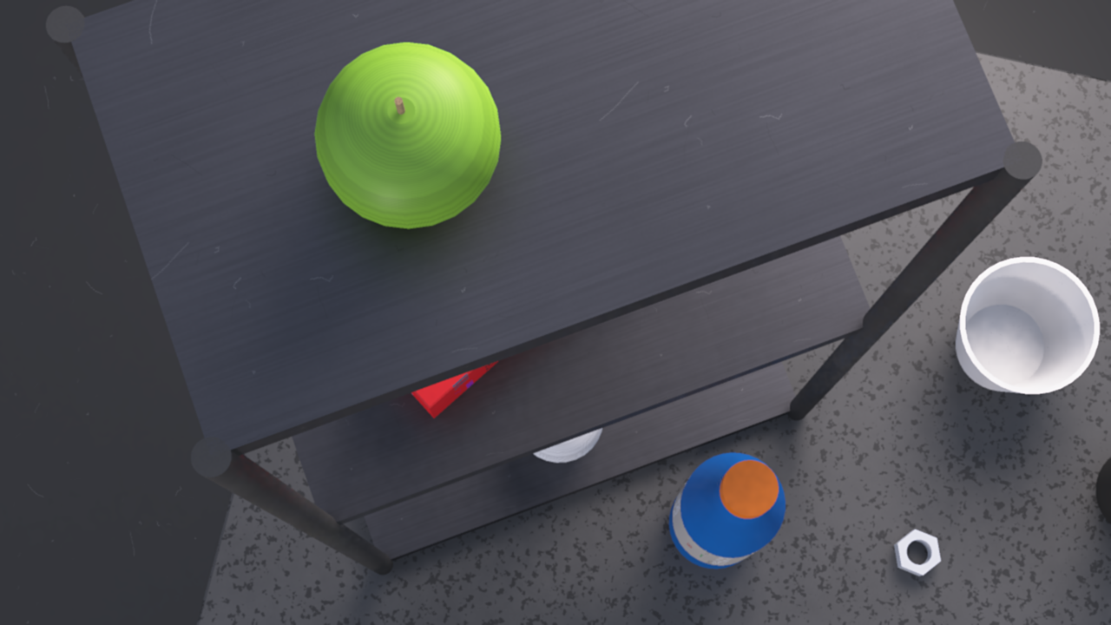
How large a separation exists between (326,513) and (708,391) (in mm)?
400

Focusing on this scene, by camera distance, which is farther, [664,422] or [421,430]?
[664,422]

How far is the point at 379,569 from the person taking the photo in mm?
1159

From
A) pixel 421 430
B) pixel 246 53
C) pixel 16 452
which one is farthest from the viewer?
pixel 16 452

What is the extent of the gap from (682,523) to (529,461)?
0.464 feet

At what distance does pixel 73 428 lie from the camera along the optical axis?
2002mm

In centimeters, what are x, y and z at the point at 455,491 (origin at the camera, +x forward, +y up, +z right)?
(120.1, -11.6, -6.5)

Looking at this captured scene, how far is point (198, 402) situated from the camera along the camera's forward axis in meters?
0.614

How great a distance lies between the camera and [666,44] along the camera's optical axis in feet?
2.094

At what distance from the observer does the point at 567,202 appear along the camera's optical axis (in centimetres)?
62.7

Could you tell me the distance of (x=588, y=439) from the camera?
45.83 inches

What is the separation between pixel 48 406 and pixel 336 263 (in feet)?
4.816

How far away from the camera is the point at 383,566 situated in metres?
1.155

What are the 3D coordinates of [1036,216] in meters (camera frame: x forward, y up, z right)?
(1.253, 0.065, 0.326)

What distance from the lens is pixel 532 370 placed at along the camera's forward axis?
916 mm

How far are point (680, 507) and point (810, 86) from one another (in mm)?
505

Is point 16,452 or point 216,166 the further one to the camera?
point 16,452
